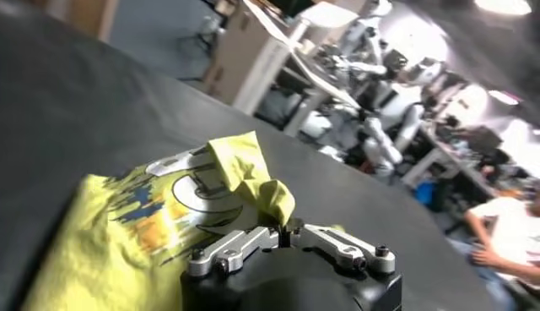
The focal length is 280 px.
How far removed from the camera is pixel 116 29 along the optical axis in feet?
8.019

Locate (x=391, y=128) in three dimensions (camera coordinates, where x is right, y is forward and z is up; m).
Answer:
(0.909, 2.067, 0.213)

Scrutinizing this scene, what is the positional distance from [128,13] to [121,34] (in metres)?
0.636

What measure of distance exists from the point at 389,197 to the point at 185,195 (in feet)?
2.128

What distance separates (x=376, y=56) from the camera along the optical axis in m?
2.633

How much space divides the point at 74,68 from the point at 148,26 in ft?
9.807

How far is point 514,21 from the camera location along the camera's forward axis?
4972mm

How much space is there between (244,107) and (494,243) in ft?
5.105

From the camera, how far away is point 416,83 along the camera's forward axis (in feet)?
6.442

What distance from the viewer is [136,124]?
0.382m

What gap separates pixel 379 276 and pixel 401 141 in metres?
1.975

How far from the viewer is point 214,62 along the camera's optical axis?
66.21 inches

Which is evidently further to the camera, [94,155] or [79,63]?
[79,63]

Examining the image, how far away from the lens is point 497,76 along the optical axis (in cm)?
521.0

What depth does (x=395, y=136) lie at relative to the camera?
2074 mm

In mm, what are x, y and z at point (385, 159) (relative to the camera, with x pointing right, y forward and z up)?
(798, 1923, -19)

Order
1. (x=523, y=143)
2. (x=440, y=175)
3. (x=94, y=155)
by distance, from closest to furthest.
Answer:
(x=94, y=155), (x=440, y=175), (x=523, y=143)

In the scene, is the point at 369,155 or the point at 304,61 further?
the point at 369,155

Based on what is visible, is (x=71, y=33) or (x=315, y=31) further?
(x=315, y=31)

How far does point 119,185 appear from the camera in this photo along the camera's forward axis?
10.10 inches

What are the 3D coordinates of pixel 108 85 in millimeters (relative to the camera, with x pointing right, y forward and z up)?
(-241, 409, 105)

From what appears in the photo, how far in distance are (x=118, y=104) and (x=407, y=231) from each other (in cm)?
65.4

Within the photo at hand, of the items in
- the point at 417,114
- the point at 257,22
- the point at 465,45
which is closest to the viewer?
the point at 257,22
